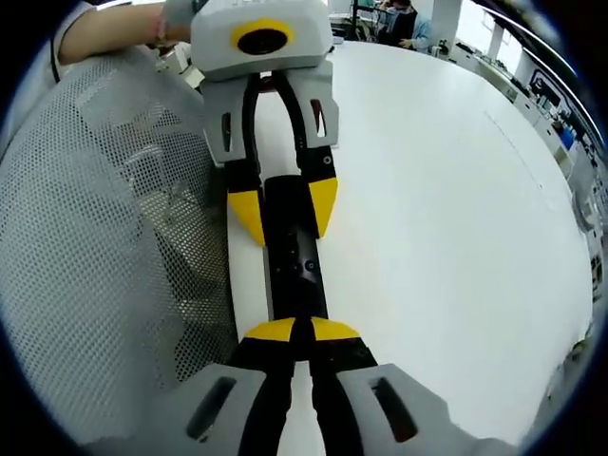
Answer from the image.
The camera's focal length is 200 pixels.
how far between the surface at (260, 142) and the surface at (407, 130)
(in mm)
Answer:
207 mm
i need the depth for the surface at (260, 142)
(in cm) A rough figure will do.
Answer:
23 cm
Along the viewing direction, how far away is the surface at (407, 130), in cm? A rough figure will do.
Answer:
24 cm
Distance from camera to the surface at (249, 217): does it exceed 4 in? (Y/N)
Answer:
Y
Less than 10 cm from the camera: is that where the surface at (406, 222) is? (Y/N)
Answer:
N
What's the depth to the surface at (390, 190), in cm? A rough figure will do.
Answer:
19 cm
